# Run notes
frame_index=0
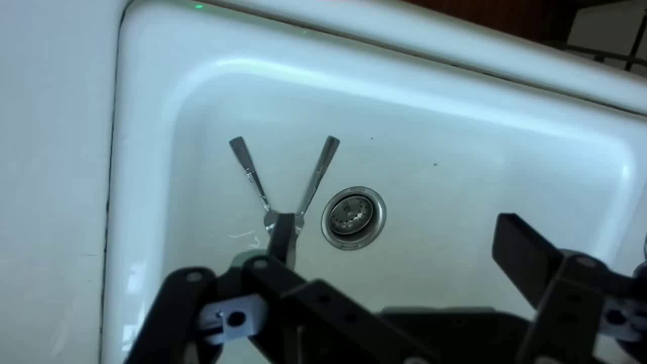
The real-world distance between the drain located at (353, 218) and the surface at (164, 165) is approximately 35 cm.
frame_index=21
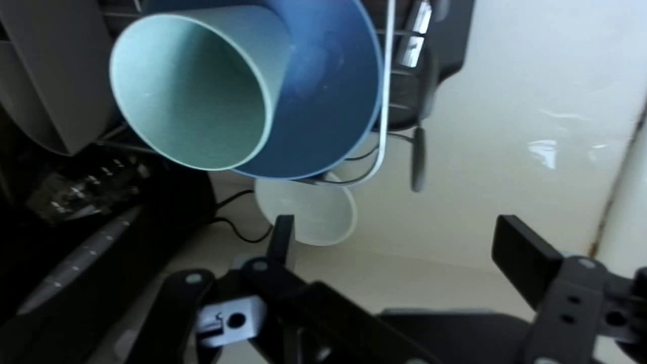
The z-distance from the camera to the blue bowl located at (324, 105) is 31 cm.
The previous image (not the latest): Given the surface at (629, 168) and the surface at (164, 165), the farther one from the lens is the surface at (629, 168).
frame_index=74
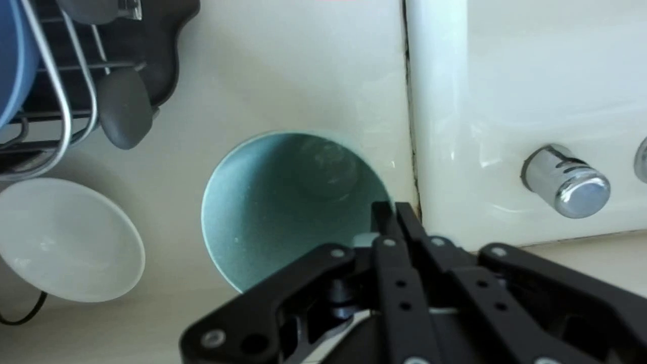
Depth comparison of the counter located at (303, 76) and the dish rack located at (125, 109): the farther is the counter.
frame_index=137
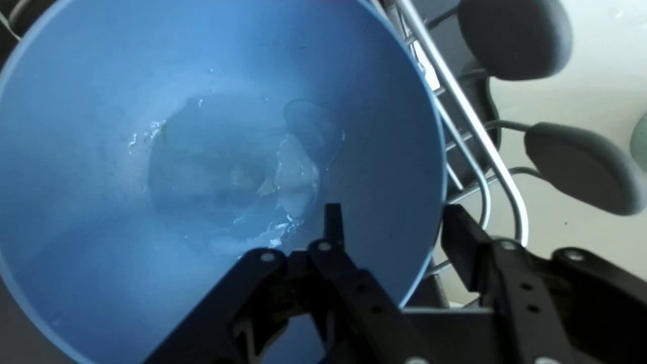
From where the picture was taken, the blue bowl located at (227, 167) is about 20 cm away.
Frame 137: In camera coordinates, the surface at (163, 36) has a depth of 14 cm.
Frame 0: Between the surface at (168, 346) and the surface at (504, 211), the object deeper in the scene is the surface at (504, 211).
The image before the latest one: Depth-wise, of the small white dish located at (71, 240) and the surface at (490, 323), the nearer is the surface at (490, 323).
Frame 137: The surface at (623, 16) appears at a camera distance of 23 cm.
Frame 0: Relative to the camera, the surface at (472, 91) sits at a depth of 45 cm.
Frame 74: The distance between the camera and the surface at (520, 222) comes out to 37 cm.
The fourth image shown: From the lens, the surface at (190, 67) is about 17 cm away.
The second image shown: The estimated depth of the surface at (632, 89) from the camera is 31 cm.
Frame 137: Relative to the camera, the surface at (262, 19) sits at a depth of 15 cm.
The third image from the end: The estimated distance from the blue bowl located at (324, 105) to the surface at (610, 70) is 24 cm.
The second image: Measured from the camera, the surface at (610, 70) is 31 cm away.
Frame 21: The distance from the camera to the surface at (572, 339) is 8 cm.
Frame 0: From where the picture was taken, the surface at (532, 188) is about 63 cm away.
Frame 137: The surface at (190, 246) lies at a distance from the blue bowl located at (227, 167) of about 5 cm.
